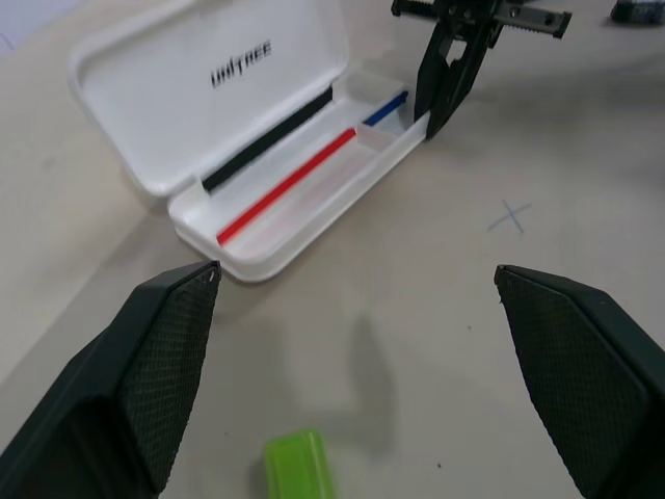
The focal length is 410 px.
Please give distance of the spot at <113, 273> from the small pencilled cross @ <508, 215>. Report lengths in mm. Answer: 230 millimeters.
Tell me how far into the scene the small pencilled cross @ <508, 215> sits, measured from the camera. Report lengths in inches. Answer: 8.7 inches.
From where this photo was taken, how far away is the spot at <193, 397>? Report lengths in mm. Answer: 84 millimeters.
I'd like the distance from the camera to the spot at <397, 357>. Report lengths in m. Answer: 0.185 meters.
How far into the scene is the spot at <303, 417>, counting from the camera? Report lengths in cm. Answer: 17.4 centimeters.
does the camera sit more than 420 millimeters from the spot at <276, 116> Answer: No.
